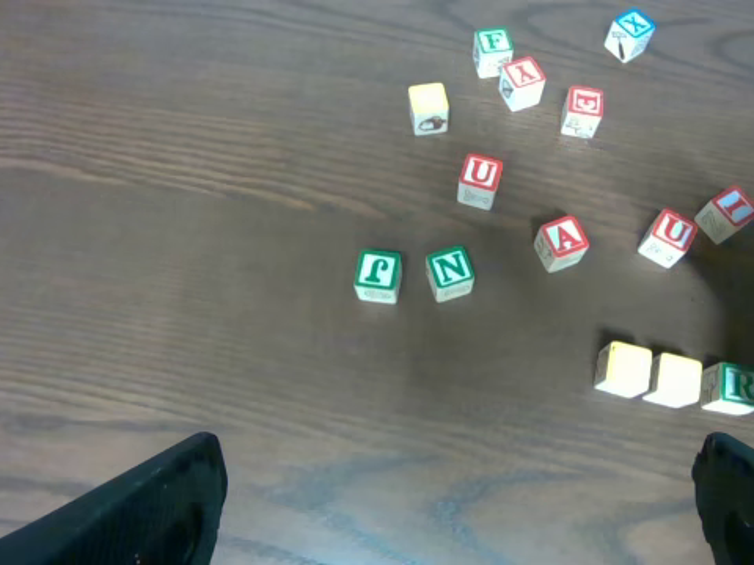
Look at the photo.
Would pulling the green cube at column 729, row 383 to the right bring it closer to the centre of the photo?
=> no
To move the view from the green cube at column 729, row 383 over to the green-lettered cube at column 380, row 266, should the frame pan right or left?
=> left
Cropping in from just one edge, from which edge, top or bottom, would the green-lettered cube at column 380, row 266 survive longer than the green cube at column 729, row 383?
=> bottom
